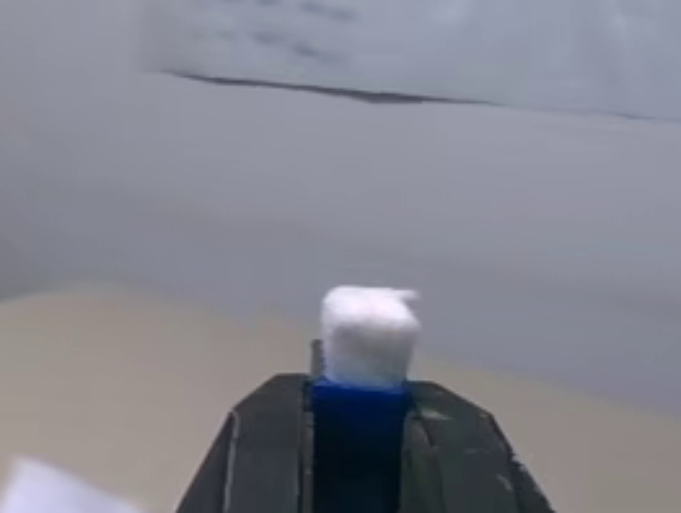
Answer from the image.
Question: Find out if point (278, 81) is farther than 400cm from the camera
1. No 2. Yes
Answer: 1

